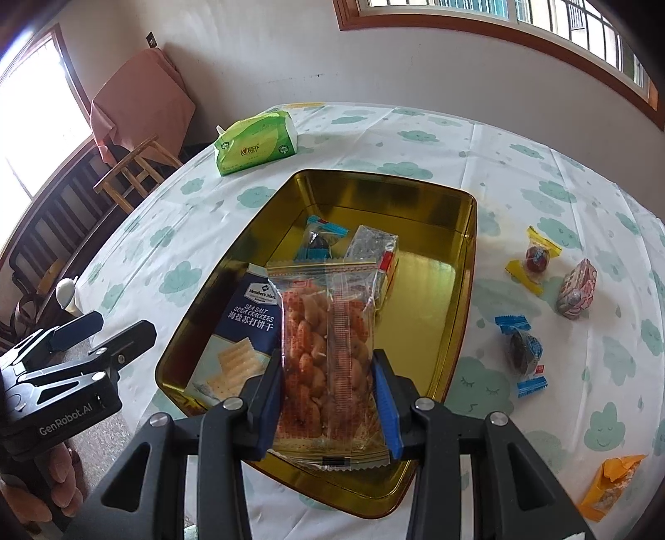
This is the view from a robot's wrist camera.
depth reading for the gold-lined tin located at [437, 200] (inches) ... 7.9
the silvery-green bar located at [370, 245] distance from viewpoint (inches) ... 7.7
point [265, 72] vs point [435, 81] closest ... point [435, 81]
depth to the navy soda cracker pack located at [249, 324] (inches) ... 6.9
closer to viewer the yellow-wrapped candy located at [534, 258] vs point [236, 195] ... yellow-wrapped candy located at [534, 258]
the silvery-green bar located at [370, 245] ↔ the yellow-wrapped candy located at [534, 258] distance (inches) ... 5.9
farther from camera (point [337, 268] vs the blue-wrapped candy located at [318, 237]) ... blue-wrapped candy located at [318, 237]
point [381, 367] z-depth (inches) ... 3.9
